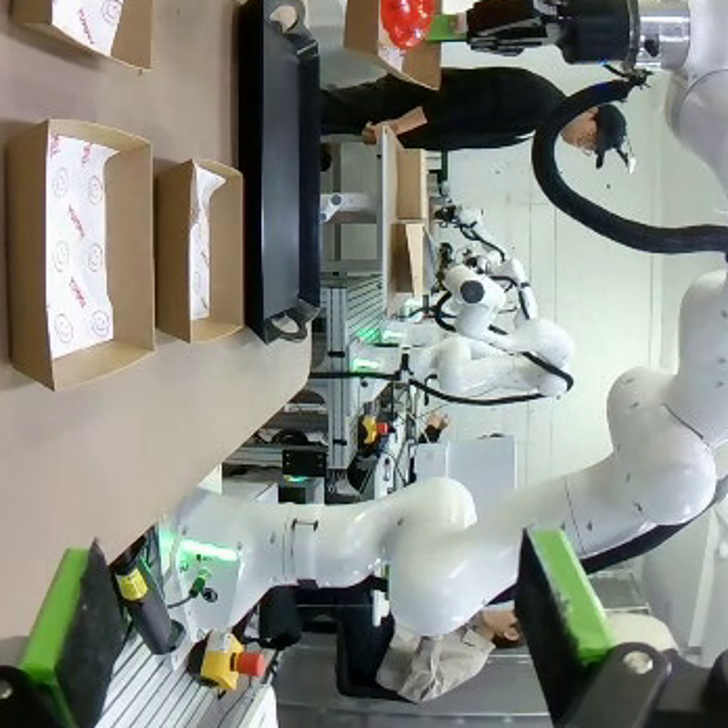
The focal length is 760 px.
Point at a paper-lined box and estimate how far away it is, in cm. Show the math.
Position in the image: (80, 176)
Edge pixels: (77, 121), (82, 381)
Apparent size = sqrt((82 - 77)**2 + (381 - 121)**2) = 260 px
Real size ~ 15.8 cm
Distance = focal length * real size / apparent size = 760 * 15.8 / 260 = 46.2 cm
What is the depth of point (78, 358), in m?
0.460
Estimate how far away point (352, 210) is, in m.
2.916
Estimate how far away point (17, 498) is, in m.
0.401
